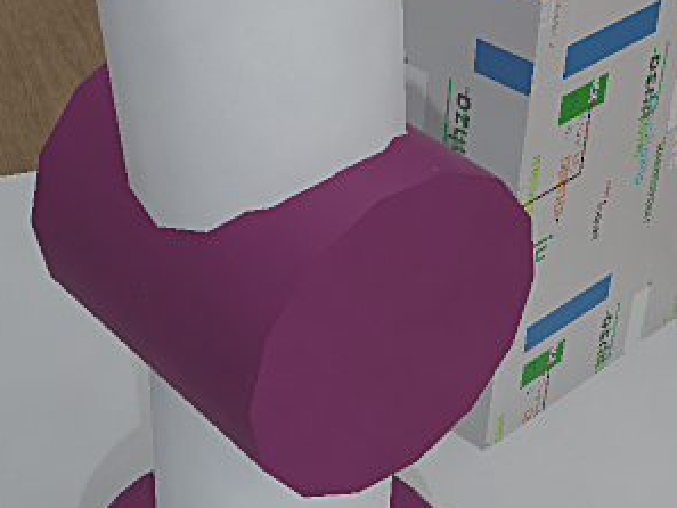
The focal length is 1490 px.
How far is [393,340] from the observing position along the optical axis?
1.394 feet

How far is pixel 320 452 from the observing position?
428mm

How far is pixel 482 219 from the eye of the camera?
425 millimetres

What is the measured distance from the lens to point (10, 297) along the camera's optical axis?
72.7cm

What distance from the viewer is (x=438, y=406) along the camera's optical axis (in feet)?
1.499

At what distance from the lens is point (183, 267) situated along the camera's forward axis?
412mm

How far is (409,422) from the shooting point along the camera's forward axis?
45.0 centimetres

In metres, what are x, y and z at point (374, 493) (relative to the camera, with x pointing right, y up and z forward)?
(0.012, -0.079, 0.493)

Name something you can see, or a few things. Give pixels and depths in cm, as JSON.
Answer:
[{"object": "box", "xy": [598, 92], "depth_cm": 58.3}]

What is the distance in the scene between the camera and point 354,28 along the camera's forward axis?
38.1 centimetres
